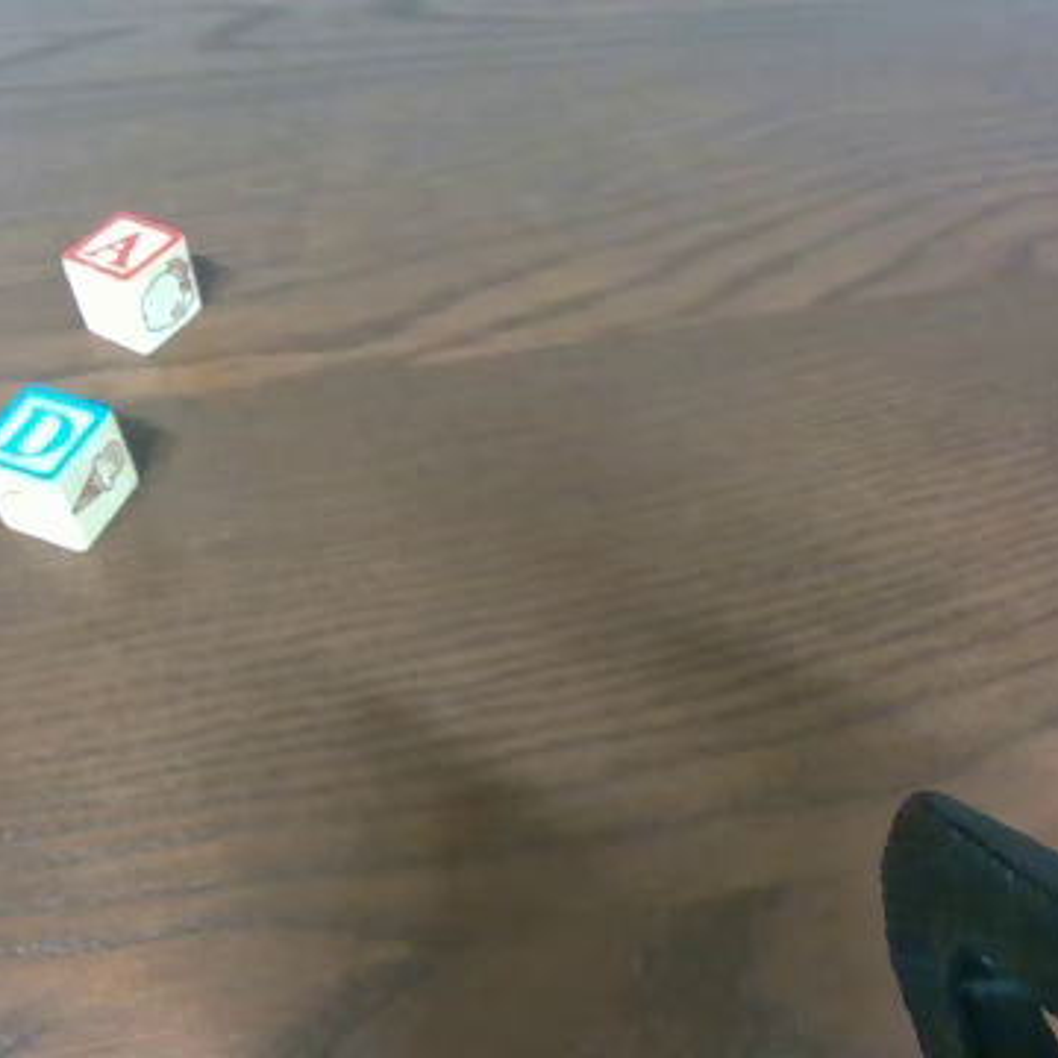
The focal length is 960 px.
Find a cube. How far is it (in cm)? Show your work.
Pixel: (48, 456)
Endpoints: (2, 416), (111, 515)
Apparent size = √((111 − 2)² + (515 − 416)²) = 147 px
True size ≈ 3.9 cm
Depth = focal length × true size ÷ apparent size = 960 × 3.9 ÷ 147 = 25.5 cm
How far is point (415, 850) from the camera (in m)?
0.214
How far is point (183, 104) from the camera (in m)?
0.430
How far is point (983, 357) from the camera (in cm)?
30.7
